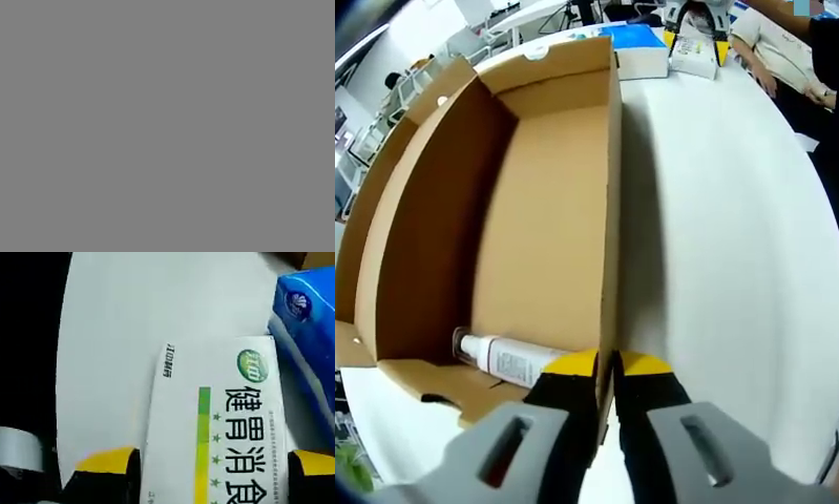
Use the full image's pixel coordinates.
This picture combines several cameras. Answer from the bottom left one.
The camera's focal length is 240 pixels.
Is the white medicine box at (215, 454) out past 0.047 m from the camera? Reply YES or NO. YES
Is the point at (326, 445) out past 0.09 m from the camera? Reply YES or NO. YES
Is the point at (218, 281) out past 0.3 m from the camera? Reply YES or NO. NO
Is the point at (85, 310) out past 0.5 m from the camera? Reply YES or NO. NO
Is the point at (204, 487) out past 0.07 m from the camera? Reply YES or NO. YES
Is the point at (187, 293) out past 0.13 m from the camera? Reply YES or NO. YES
